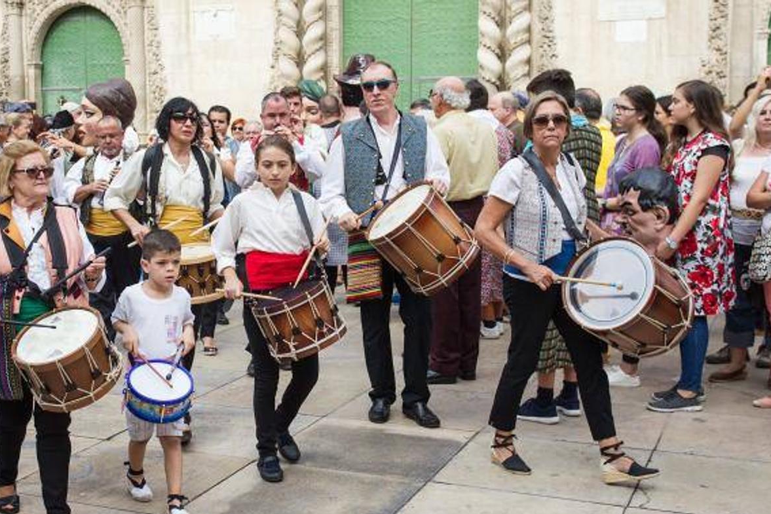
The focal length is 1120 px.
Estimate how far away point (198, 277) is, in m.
6.625
